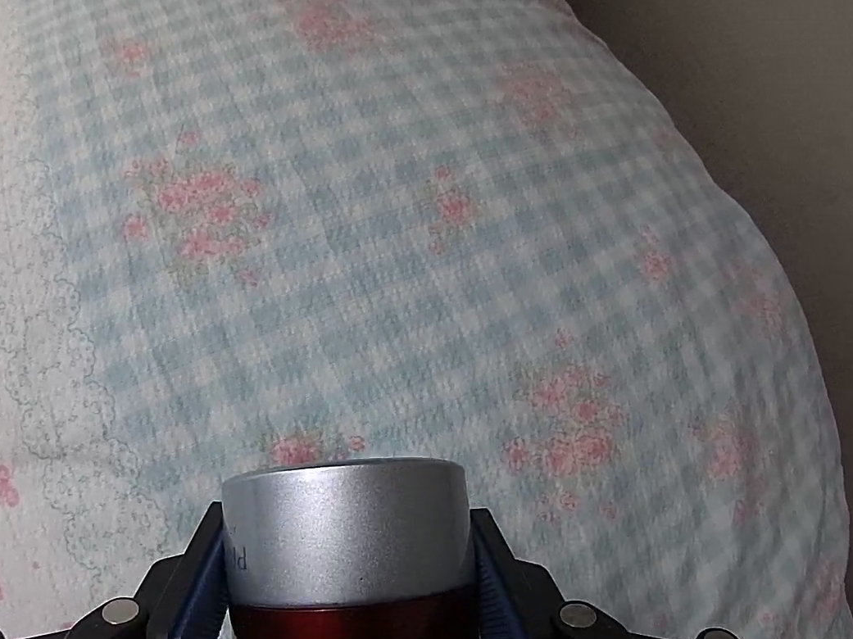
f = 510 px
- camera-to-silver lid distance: 84 millimeters
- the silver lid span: 48 millimeters
